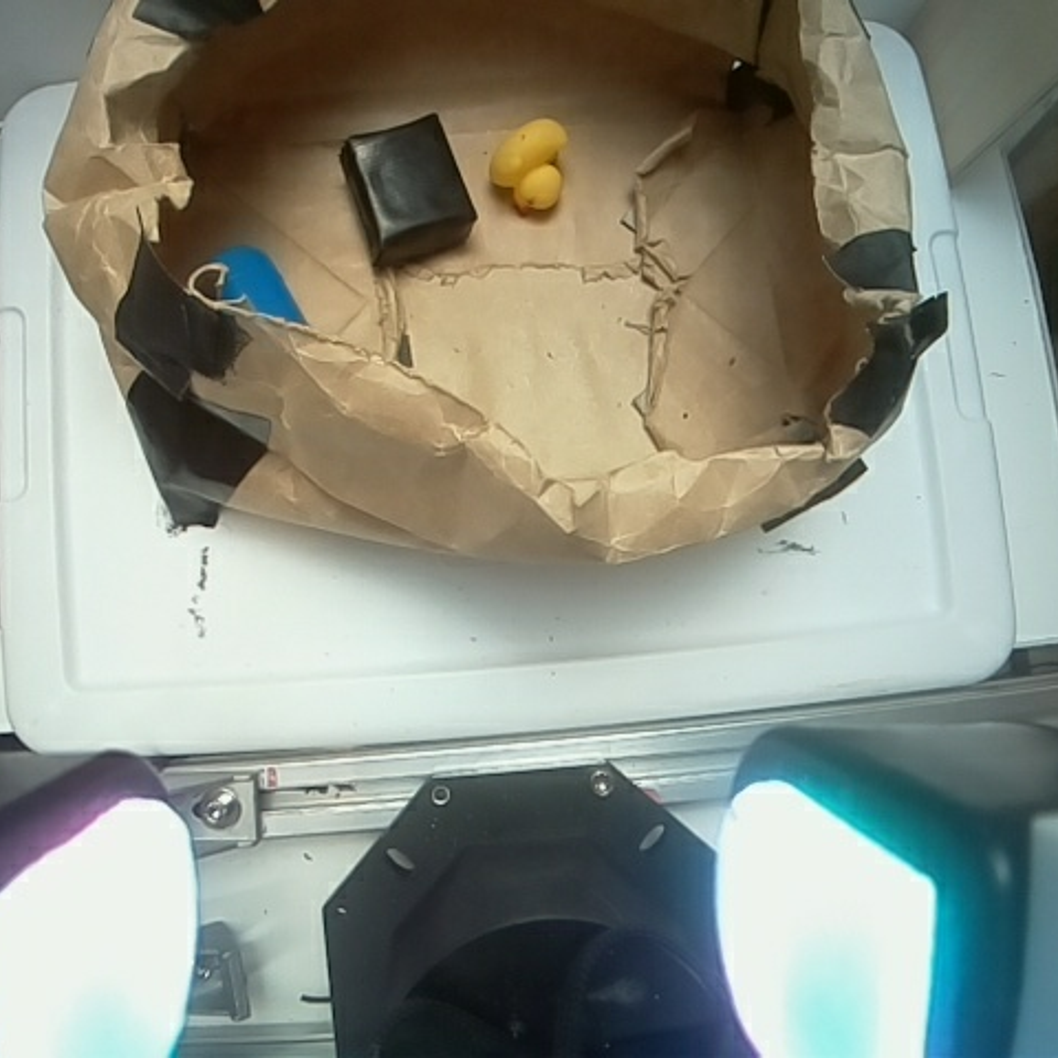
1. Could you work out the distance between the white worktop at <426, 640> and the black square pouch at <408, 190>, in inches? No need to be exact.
7
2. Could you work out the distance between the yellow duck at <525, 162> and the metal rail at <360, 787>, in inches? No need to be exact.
10
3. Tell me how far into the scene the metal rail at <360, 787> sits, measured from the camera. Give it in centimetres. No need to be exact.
28
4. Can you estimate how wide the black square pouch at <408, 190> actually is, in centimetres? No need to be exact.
4
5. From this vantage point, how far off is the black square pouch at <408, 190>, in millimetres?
279
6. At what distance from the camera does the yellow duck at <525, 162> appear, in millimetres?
285
